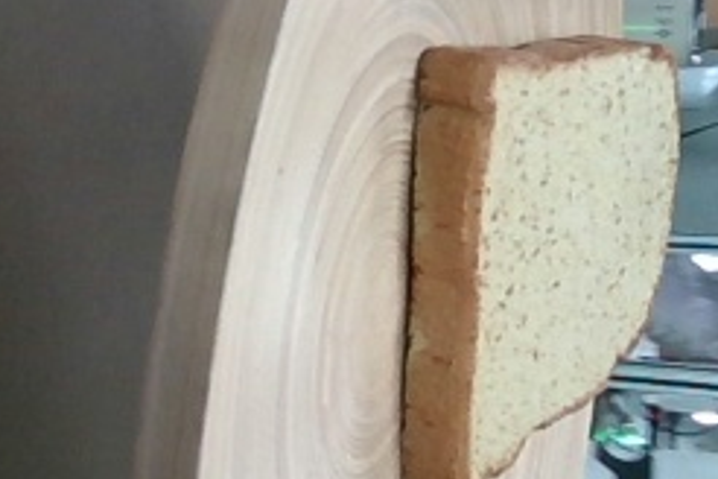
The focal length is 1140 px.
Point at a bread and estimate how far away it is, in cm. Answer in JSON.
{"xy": [547, 144], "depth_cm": 27.8}
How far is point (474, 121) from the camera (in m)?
0.252
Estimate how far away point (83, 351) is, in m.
0.326
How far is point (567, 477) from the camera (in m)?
0.359
